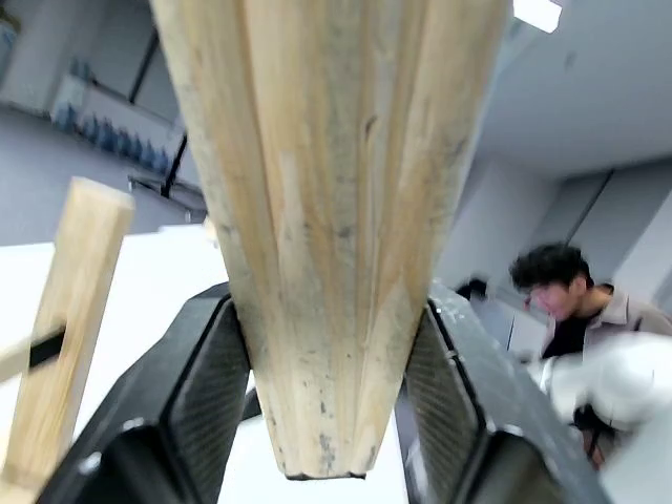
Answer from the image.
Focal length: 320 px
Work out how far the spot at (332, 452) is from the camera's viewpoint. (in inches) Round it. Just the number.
4
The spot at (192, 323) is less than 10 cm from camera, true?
Yes.
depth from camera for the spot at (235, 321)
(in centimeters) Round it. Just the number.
8
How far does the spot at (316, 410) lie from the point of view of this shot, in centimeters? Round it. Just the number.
9
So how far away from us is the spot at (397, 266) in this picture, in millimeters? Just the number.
63
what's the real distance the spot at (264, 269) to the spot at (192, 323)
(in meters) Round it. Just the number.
0.02
